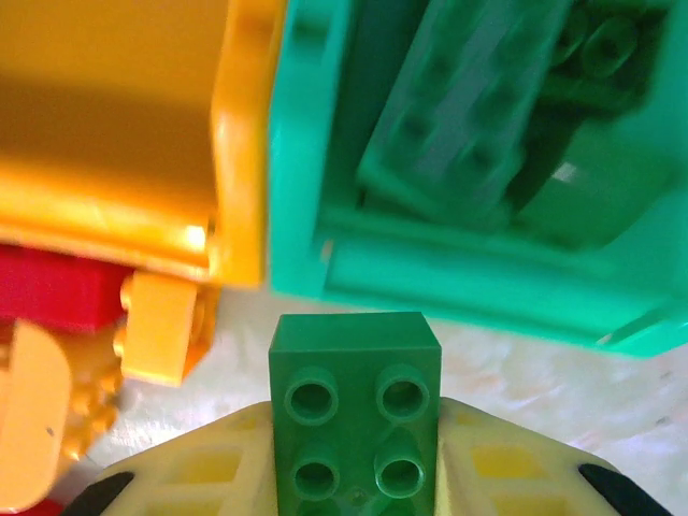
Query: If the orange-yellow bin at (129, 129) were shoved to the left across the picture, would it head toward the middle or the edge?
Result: the edge
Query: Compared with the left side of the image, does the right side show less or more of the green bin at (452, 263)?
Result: more
